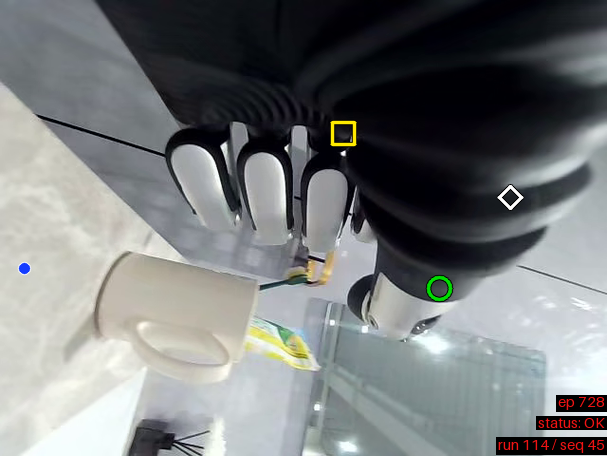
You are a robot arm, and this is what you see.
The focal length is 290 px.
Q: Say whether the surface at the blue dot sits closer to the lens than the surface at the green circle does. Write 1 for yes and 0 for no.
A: 0
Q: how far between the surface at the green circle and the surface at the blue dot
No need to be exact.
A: About 16 cm
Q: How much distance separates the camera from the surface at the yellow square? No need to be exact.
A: About 7 cm
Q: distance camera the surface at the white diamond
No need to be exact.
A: About 6 cm
